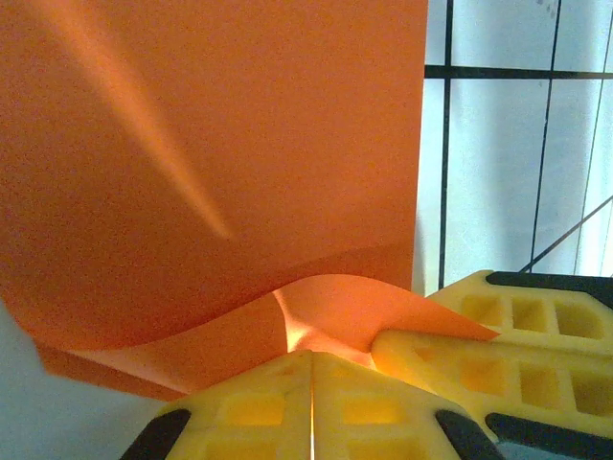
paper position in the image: [221, 144]
